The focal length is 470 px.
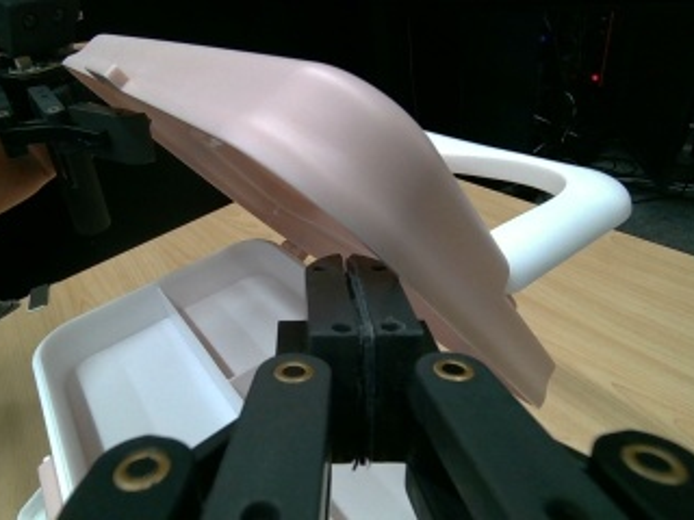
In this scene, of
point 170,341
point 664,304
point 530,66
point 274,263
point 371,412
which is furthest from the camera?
point 530,66

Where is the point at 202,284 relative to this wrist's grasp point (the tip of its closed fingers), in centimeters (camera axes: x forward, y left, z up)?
(19.1, 9.4, -1.0)

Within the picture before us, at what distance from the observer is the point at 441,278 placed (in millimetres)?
98

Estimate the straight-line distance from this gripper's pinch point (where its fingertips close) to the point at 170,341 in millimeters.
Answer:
200

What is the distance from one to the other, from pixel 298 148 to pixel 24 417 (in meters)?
0.427

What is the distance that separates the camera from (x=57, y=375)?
24.8 cm

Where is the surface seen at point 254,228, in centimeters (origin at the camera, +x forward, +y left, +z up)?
(59.1, 11.7, 4.0)

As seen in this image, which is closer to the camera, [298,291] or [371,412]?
[371,412]

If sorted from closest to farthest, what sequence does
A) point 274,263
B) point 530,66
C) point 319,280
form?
point 319,280 → point 274,263 → point 530,66

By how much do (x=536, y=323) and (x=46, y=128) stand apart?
1.230 ft

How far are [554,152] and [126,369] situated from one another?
199.0cm

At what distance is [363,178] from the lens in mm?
82

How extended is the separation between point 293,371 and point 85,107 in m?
0.199

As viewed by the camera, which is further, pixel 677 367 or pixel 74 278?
pixel 74 278

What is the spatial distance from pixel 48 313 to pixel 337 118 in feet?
1.764

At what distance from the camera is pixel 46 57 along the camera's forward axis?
0.857 ft

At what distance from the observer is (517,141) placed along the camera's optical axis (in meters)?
1.718

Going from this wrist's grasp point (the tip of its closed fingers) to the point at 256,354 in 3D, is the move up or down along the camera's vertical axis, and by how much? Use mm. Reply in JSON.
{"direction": "down", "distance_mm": 46}

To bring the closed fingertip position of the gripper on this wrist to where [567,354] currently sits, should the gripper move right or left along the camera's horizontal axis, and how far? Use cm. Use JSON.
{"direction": "right", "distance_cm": 16.9}

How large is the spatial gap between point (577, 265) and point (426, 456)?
44.4cm

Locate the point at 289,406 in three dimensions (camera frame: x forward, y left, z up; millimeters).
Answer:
(61, 8, -19)

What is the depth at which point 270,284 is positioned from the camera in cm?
31.0

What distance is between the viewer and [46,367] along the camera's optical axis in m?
0.239

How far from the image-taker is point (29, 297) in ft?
1.731

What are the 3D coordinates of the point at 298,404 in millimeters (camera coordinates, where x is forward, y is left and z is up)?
(62, 7, -19)

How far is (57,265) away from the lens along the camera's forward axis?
112.5 cm

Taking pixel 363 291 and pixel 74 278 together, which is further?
pixel 74 278
